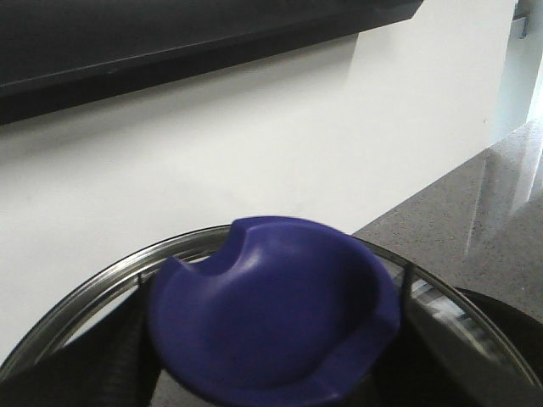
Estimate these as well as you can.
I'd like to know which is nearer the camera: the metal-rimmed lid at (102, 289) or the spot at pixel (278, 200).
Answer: metal-rimmed lid at (102, 289)
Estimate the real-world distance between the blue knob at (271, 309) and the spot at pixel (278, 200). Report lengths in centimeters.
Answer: 38.2
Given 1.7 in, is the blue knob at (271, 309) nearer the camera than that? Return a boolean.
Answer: false
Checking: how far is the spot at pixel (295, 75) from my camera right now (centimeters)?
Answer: 42.9
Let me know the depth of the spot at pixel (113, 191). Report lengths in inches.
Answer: 13.5
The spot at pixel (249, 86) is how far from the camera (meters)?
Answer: 0.395
